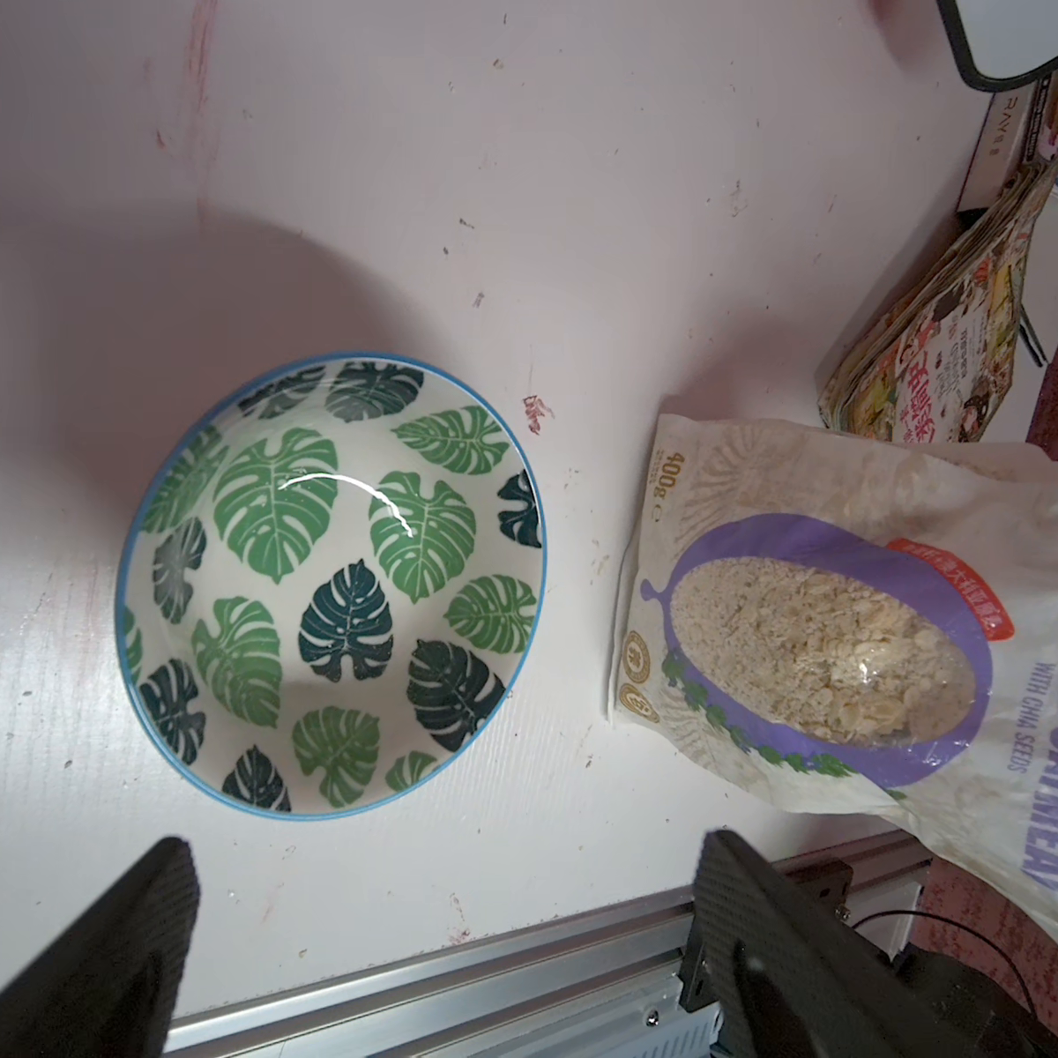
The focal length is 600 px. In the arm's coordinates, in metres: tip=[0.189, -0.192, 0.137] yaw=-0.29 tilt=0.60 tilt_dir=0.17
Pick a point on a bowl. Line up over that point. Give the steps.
Bowl: pixel (332, 575)
Going straight down, the gripper lands at: (259, 627)
Offset right in the picture ~ 0.026 m
Offset up in the picture ~ 0.012 m
Picture right, in the arm's axes = (cos(yaw), sin(yaw)) = (cos(-0.29), sin(-0.29)) = (0.958, -0.286)
Picture up, in the arm's axes = (-sin(yaw), cos(yaw)) = (0.286, 0.958)
Move = offset right * picture right + offset up * picture up = 0.026 * (0.958, -0.286) + 0.012 * (0.286, 0.958) = (0.028, 0.004) m
Target = tip + move = (0.189, -0.192) + (0.028, 0.004) = (0.217, -0.188) m
Distance to move = sqrt(0.028**2 + 0.004**2) = 0.028 m
Lined up to begin with (within 0.02 m)? 0.028 >= 0.02, so no
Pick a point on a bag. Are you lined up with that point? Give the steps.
Bag: pixel (979, 644)
Going straight down, the gripper lands at: (259, 627)
Offset right in the picture ~ 0.188 m
Offset up in the picture ~ -0.003 m
Picture right, in the arm's axes = (cos(yaw), sin(yaw)) = (cos(-0.29), sin(-0.29)) = (0.958, -0.286)
Picture up, in the arm's axes = (-sin(yaw), cos(yaw)) = (0.286, 0.958)
Move = offset right * picture right + offset up * picture up = 0.188 * (0.958, -0.286) + (-0.003) * (0.286, 0.958) = (0.179, -0.057) m
Target = tip + move = (0.189, -0.192) + (0.179, -0.057) = (0.368, -0.249) m
Distance to move = sqrt(0.179**2 + (-0.057)**2) = 0.188 m
Lined up (within 0.02 m)? 0.188 >= 0.02, so no
